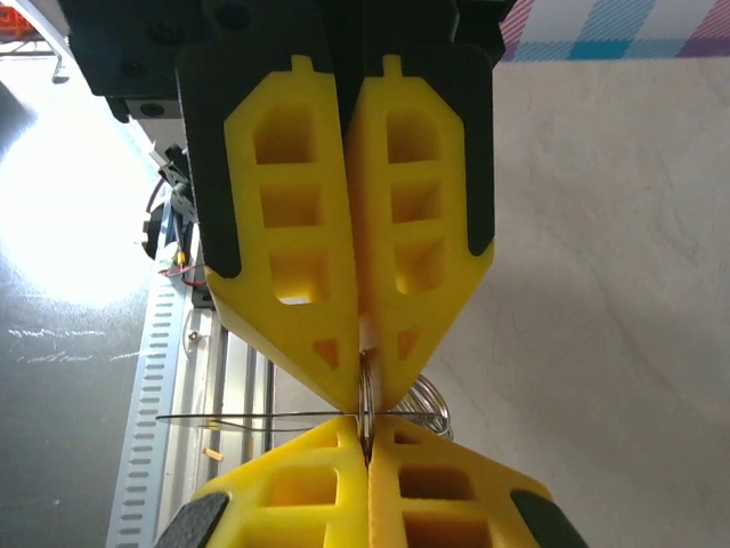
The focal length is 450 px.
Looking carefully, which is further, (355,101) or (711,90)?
(711,90)

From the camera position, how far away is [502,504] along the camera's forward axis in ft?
0.196

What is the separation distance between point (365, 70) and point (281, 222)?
3.1cm

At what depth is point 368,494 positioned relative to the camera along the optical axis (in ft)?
0.206

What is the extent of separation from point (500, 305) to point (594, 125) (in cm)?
29.9

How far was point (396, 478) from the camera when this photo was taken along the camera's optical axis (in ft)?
0.225

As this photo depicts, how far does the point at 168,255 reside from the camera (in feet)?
1.624

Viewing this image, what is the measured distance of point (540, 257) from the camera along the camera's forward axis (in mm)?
497

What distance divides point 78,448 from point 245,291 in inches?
17.31

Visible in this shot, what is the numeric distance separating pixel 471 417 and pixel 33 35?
0.785 metres

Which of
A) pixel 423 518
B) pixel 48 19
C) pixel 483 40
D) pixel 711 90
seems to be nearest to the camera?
pixel 423 518

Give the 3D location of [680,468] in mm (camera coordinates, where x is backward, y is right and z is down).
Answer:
(-406, 293, 176)

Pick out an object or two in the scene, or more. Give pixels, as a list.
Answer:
- keyring [367,402]

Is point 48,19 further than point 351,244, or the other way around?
point 48,19

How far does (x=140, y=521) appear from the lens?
0.386m

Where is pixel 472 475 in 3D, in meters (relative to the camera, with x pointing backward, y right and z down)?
(-0.067, 0.017, 0.030)

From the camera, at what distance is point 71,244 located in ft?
1.646

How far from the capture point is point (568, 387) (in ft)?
1.433
